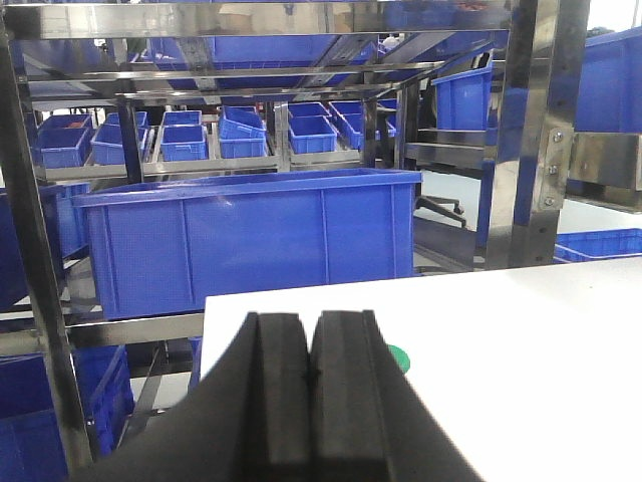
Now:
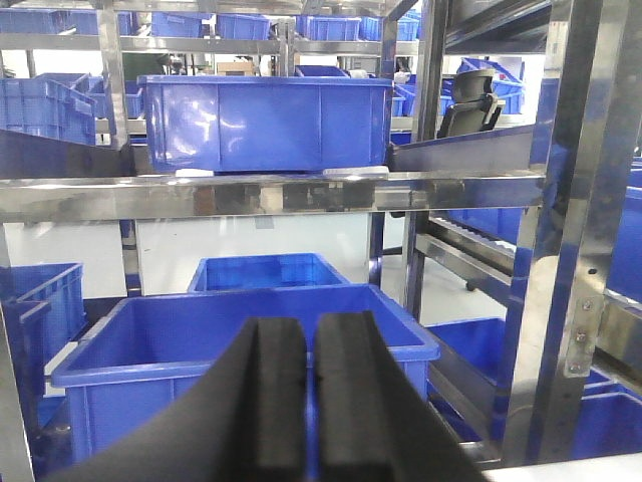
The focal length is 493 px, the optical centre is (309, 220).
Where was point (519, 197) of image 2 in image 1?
[489, 20]
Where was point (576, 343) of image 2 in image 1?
[549, 177]
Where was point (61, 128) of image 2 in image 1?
hidden
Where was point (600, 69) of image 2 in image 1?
out of view
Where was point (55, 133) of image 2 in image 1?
hidden
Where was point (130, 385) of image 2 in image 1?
[144, 208]
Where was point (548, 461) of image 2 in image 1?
hidden
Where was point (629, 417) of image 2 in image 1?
hidden
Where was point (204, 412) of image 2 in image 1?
on the gripper
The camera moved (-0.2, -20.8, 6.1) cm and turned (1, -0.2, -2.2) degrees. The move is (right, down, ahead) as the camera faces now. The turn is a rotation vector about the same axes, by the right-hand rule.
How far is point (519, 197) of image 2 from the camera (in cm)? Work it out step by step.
Match in image 1: (489, 20)
Lens distortion: small
Without the rotation = (489, 20) rotated by (-1, 0.2, 2.2) degrees = (497, 37)
Disparity in y = 37 - 197 = -160 px
Pixels from centre = 37 - 220 = -183 px
Depth = (focal length * move down - pixels from centre * move ahead) / disparity = (493 * (-20.8) - (-183) * 6.1) / (-160) = (-10254.4 - (-1116.3)) / (-160) = -9138.1 / (-160) = 57.1 cm
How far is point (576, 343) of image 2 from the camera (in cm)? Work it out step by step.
Match in image 1: (549, 177)
Lens distortion: small
Without the rotation = (549, 177) rotated by (-1, 0.2, 2.2) degrees = (552, 195)
Disparity in y = 195 - 343 = -148 px
Pixels from centre = 195 - 220 = -25 px
Depth = (focal length * move down - pixels from centre * move ahead) / disparity = (493 * (-20.8) - (-25) * 6.1) / (-148) = (-10254.4 - (-152.5)) / (-148) = -10101.9 / (-148) = 68.3 cm
